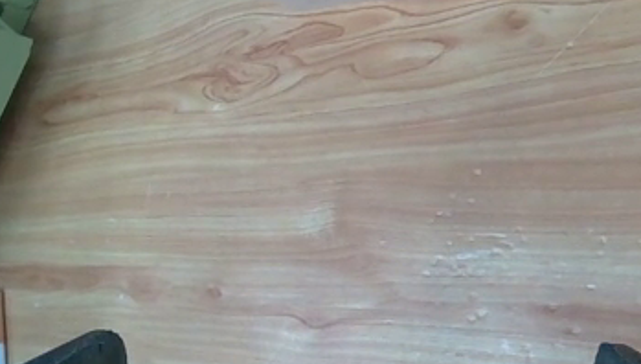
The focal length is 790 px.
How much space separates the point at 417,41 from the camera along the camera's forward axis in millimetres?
330

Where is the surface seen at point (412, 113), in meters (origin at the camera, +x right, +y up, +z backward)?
(0.038, 0.028, -0.326)

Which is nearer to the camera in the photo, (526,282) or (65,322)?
(526,282)

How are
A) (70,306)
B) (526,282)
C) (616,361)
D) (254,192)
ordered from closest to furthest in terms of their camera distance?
1. (616,361)
2. (526,282)
3. (254,192)
4. (70,306)

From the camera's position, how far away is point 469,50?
1.033 ft

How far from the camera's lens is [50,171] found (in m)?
0.46

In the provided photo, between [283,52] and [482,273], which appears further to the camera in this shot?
[283,52]

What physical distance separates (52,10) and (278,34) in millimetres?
170

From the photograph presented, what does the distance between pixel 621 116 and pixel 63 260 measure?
0.30 m

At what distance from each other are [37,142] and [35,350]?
11.8 cm

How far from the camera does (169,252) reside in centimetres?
39.6

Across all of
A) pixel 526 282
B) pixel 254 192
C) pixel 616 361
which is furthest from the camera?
pixel 254 192

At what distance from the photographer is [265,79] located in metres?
0.37

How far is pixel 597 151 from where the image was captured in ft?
0.91

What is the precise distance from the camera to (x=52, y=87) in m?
0.47

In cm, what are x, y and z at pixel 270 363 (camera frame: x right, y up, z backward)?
(-2.2, -8.1, -35.0)

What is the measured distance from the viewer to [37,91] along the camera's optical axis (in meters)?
0.47

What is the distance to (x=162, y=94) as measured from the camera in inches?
16.28

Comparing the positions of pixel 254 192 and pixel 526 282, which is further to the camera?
pixel 254 192

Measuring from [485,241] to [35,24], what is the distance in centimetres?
31.4

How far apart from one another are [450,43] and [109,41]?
20.7 centimetres

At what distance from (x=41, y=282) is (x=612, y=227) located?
0.32 meters

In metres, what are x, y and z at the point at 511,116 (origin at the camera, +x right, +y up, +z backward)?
(0.074, 0.025, -0.300)
